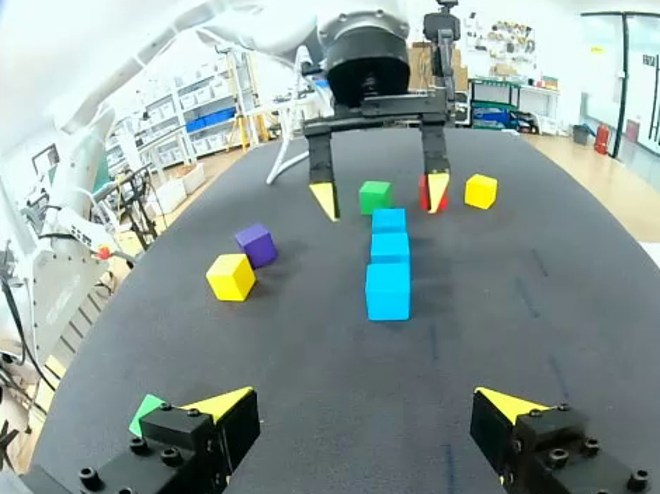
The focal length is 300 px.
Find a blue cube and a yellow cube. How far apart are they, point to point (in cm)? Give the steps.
Blue cube: pixel (386, 278), depth ~ 20.6 cm
Yellow cube: pixel (231, 277), depth ~ 22.6 cm
Difference in the image plane ~ 12.7 cm
Depth difference = 22.6 - 20.6 = 2.0 cm
Total distance = sqrt(difference in the image plane**2 + depth difference**2) = sqrt(12.7**2 + 2.0**2) = 12.9 cm
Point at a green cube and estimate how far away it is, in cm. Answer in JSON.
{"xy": [374, 192], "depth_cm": 31.5}
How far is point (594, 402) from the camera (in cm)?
14.6
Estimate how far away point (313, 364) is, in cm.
19.3
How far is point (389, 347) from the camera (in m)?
0.200
